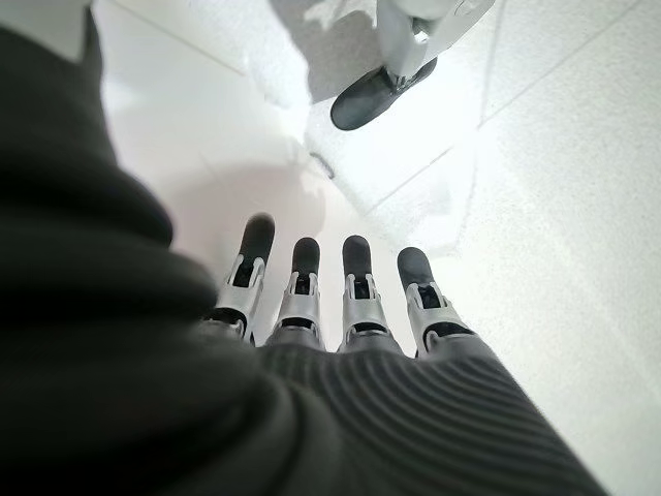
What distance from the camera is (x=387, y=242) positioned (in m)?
0.562

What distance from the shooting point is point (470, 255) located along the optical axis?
1.799 feet

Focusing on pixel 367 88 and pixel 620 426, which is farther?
pixel 620 426

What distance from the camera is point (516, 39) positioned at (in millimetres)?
445

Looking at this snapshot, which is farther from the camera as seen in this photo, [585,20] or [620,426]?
[620,426]

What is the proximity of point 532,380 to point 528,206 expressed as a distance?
1.154 ft

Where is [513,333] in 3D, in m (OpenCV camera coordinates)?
(0.397, 0.156, 0.580)

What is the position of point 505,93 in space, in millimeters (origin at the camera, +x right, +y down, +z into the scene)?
(308, -241, 468)

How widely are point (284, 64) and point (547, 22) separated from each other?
1.285ft

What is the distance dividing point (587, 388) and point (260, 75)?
2.769ft

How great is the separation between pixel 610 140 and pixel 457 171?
0.227 m

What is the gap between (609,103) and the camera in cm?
44.8

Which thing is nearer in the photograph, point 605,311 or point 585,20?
point 585,20

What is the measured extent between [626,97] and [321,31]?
470 millimetres

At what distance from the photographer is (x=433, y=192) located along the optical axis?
52.6 cm

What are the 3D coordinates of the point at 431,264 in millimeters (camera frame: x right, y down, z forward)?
(233, 24, 563)

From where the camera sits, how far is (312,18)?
0.482m

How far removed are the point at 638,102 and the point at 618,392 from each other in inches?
20.83

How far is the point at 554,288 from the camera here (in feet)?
1.788

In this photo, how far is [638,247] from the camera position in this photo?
19.79 inches

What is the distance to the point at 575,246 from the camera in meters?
0.518
